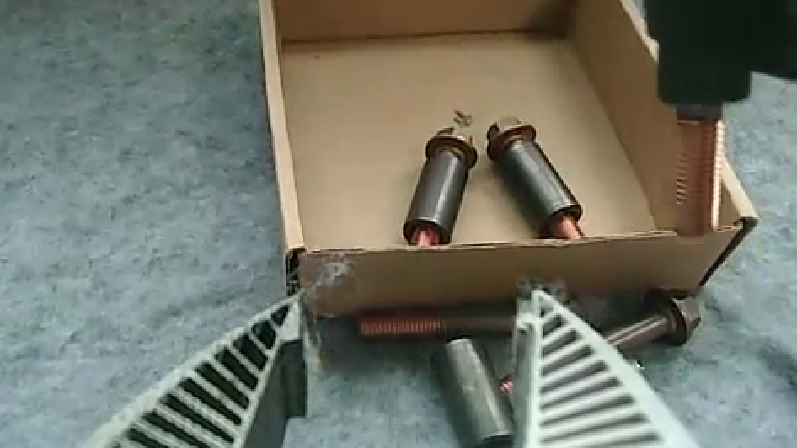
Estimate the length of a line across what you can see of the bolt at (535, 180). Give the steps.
Actual span ≈ 1.7 cm
Endpoints: (514, 193), (555, 169)
Span in pixels = sqrt((555 - 514)^2 + (193 - 169)^2) = 48 px
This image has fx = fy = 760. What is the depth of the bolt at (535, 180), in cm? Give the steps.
Distance = focal length * actual span / span in pixels = 760 * 1.7 / 48 = 26.9 cm
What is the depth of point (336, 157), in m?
0.308
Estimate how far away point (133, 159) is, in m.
0.306
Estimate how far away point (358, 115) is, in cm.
32.5
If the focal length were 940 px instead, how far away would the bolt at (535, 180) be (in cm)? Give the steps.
Distance = focal length * actual span / span in pixels = 940 * 1.7 / 48 = 33.3 cm
